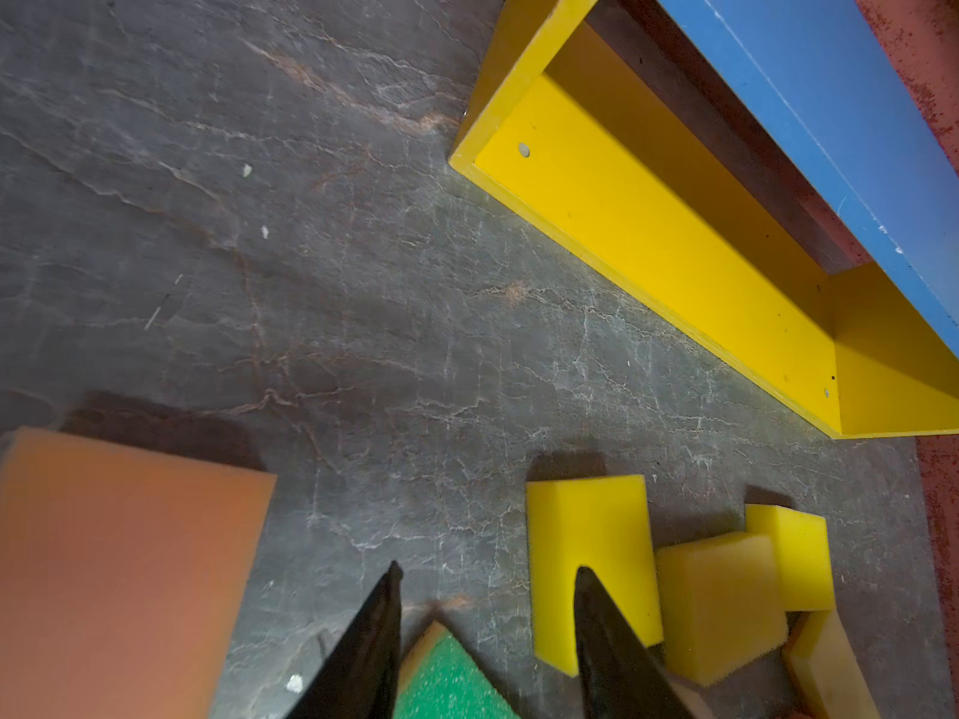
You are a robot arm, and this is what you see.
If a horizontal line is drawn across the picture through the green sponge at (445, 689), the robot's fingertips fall above it.
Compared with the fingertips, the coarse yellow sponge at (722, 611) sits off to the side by 15.9 cm to the right.
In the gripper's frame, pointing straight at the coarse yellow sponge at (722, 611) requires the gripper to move down.
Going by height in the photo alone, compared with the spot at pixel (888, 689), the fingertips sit higher.
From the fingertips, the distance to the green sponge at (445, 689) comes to 11.9 cm.
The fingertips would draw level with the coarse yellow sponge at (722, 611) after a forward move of 10.8 cm.
